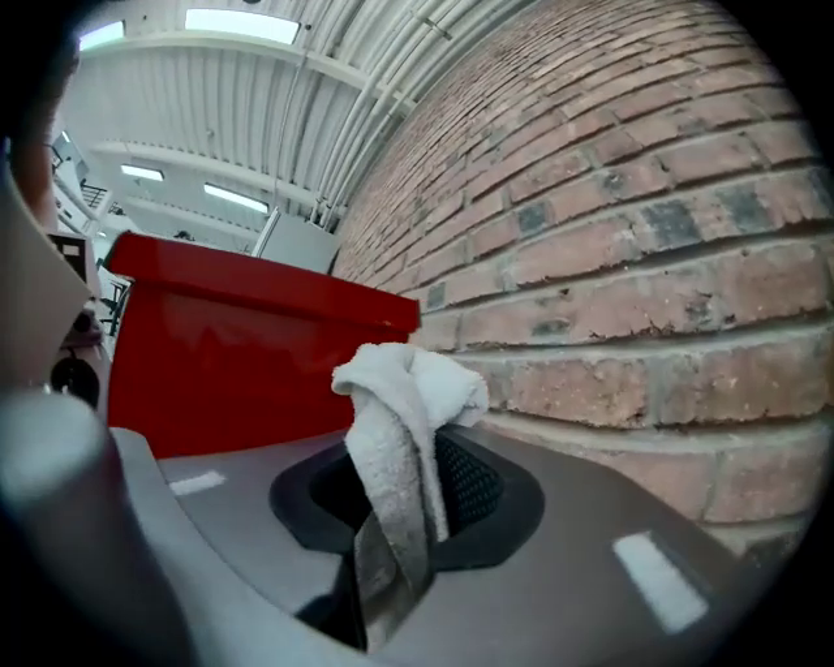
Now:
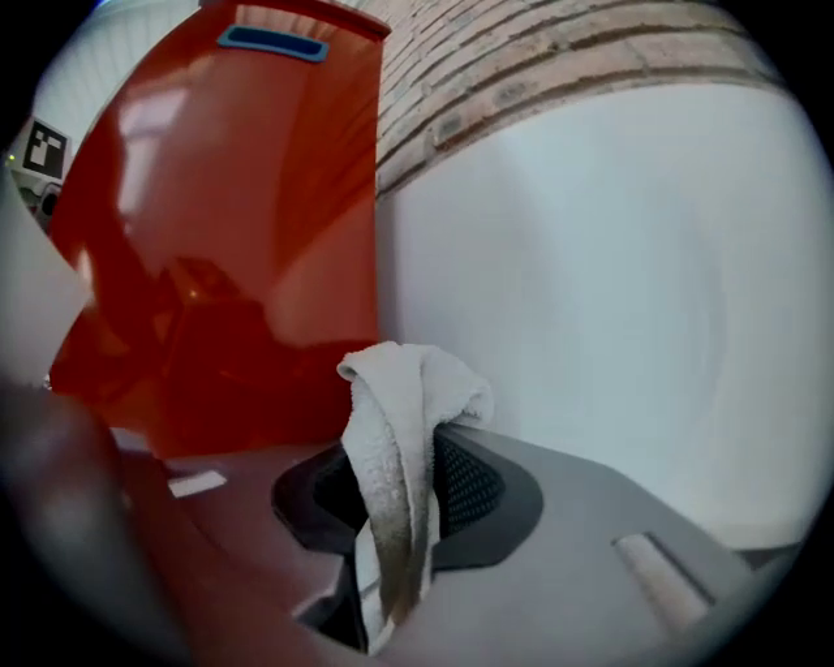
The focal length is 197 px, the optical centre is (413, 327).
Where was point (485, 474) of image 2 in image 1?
on the gripper
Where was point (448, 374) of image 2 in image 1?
moved
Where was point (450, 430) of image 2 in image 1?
on the gripper
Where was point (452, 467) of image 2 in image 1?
on the gripper
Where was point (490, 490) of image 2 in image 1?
on the gripper
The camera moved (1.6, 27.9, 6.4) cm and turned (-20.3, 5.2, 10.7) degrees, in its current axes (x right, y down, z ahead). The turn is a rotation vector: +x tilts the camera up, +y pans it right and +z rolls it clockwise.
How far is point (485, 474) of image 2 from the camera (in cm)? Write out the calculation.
Match in image 1: it moves with the camera, so can't triangulate
Depth ≈ 5.8 cm
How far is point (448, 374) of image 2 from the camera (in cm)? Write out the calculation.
Match in image 1: it moved, so can't triangulate
Depth ≈ 10.8 cm
